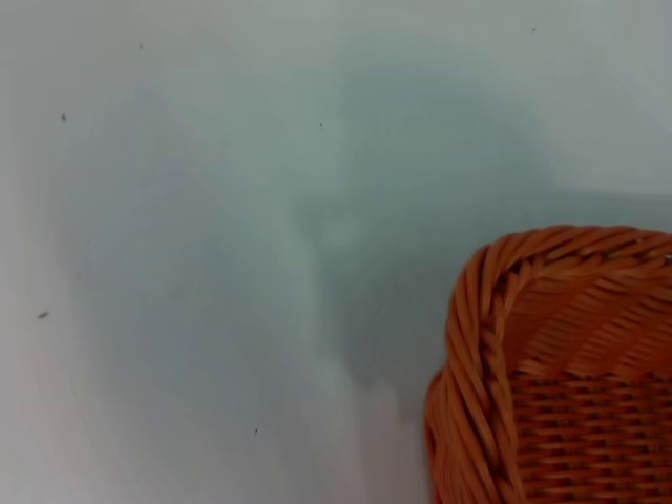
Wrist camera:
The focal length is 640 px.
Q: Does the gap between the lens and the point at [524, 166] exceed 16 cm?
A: yes
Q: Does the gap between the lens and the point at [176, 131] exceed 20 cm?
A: yes
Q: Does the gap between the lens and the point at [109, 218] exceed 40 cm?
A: no
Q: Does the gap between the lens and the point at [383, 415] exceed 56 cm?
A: no
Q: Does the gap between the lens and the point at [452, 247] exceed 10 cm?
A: yes
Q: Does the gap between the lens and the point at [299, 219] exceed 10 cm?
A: yes
